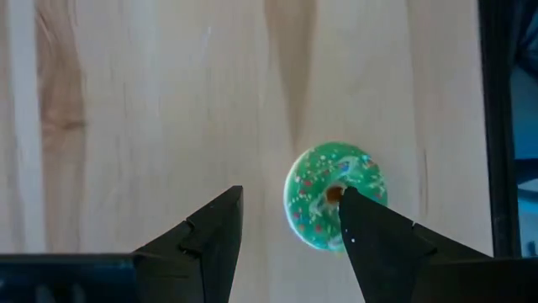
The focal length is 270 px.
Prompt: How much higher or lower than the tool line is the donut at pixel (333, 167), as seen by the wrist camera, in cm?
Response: up by 0.4 cm

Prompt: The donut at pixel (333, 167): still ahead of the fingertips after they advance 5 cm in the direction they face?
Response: no

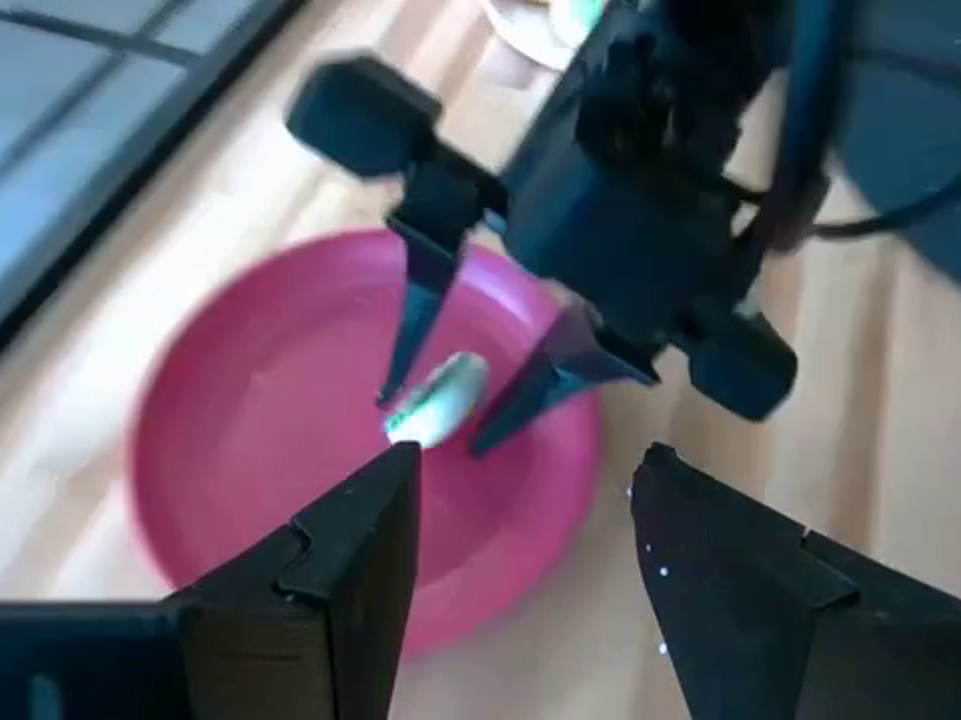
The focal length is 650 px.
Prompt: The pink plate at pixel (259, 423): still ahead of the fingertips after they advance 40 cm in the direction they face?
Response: no

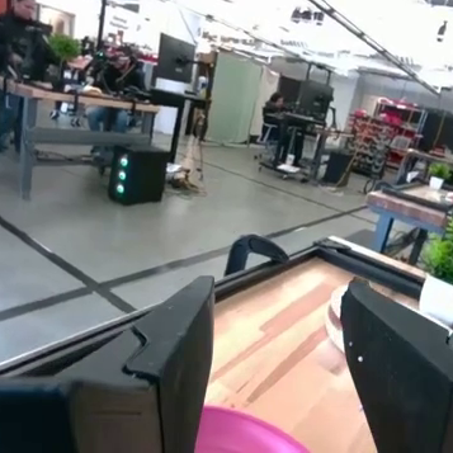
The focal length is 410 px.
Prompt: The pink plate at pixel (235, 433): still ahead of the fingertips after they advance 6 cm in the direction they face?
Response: yes

